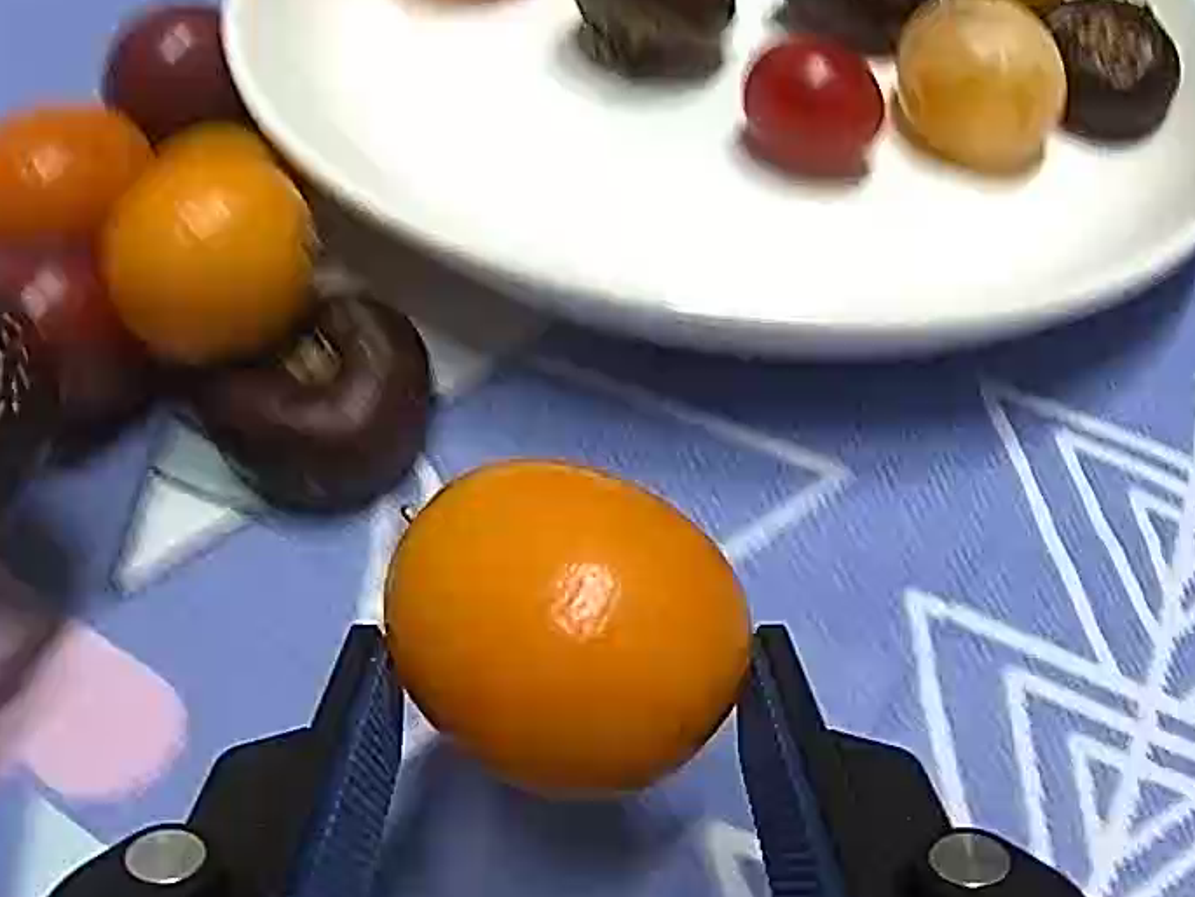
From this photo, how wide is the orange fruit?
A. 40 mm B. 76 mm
A
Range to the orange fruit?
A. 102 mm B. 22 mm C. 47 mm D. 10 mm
A
